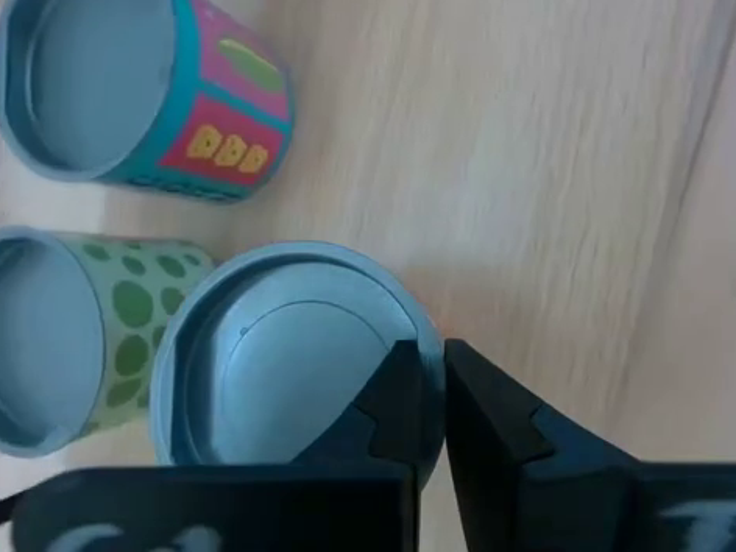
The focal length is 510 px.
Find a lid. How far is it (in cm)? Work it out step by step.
Pixel: (24, 334)
Endpoints: (22, 228), (22, 456)
Size in the image = 456 - 228 = 228 px
Physical size ≈ 6.3 cm
Distance = focal length * physical size / size in the image = 510 * 6.3 / 228 = 14.1 cm
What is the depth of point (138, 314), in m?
0.139
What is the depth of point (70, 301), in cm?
13.8
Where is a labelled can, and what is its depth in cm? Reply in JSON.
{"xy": [141, 89], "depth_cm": 13.1}
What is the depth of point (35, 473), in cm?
28.3
